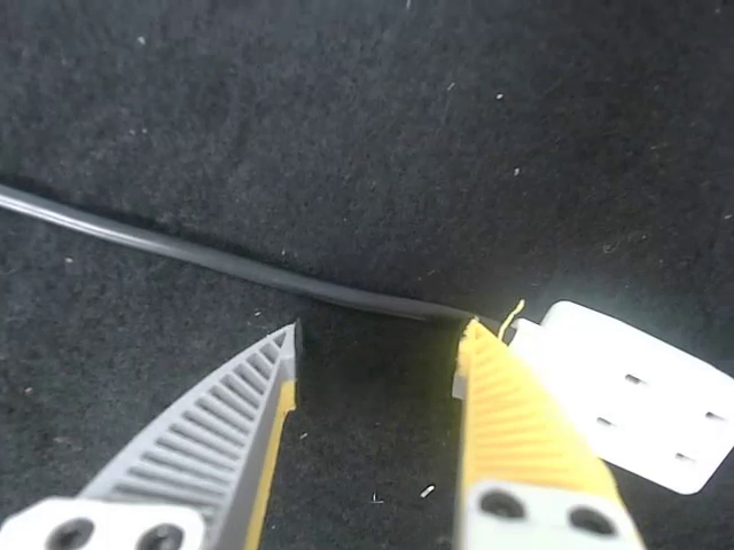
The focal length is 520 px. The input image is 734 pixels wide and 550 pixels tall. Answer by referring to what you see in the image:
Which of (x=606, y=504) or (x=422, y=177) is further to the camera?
(x=422, y=177)

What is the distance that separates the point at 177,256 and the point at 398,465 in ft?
0.26

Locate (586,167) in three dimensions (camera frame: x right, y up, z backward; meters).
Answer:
(0.055, 0.024, -0.124)

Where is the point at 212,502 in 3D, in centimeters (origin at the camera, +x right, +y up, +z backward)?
(-2.0, -3.3, -7.3)

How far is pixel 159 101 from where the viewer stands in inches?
4.32

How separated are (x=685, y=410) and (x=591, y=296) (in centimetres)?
3.3

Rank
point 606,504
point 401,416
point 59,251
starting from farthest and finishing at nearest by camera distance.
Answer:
point 401,416 → point 59,251 → point 606,504

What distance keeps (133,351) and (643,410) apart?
11.9 cm

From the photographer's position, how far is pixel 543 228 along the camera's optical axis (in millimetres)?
127

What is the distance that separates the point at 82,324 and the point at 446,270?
0.283 ft

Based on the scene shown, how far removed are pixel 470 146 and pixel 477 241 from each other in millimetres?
22

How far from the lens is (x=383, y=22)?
11.1 centimetres

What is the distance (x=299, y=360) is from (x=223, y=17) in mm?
77

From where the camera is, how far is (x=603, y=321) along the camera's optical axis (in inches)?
4.75

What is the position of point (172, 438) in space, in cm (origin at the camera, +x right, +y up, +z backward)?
(-2.9, -2.7, -8.4)

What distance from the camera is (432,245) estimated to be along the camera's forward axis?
4.90 inches

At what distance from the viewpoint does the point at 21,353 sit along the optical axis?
12.1cm

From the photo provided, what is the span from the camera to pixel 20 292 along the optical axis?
117mm

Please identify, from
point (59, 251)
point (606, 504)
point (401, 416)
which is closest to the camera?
point (606, 504)

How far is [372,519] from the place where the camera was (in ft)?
0.47

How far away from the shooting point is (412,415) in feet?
0.45

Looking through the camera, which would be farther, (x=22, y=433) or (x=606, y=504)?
(x=22, y=433)
